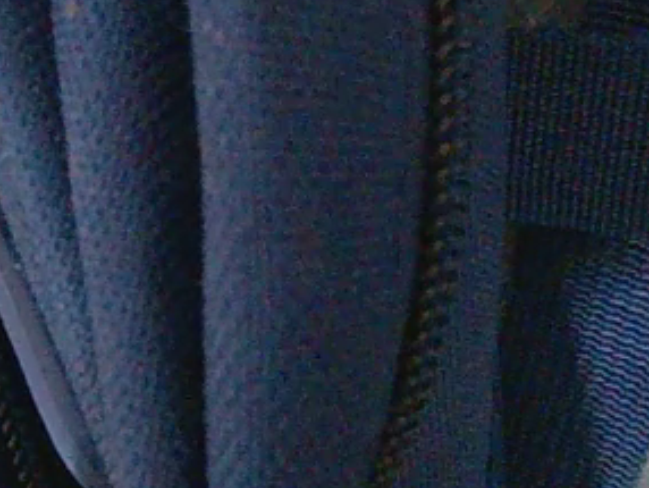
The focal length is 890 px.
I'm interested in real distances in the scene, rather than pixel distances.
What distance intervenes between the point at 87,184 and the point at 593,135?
0.205 feet

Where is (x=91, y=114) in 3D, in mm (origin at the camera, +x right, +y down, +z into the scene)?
(-17, -9, 63)

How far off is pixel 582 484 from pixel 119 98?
9.0cm

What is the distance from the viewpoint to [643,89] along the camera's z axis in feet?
0.327

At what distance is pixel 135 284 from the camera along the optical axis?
0.206ft

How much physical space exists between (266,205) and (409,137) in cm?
1.4

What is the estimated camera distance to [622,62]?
0.328ft

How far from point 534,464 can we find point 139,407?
0.078 meters

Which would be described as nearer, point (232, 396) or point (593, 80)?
point (232, 396)

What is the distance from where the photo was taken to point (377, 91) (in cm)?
6.5

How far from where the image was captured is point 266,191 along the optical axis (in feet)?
0.198

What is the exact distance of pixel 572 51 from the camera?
102 millimetres

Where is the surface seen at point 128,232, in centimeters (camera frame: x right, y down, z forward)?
(-1.4, -0.1, 6.3)

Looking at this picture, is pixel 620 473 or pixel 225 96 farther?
pixel 620 473

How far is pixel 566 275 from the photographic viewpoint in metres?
0.115

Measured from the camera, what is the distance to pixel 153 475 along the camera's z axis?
0.062m

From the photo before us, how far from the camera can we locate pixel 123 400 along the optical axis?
63 mm

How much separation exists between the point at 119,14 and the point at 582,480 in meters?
0.093

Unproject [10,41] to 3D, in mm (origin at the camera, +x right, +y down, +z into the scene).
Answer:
(-24, -15, 66)

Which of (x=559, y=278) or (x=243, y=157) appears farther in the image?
(x=559, y=278)
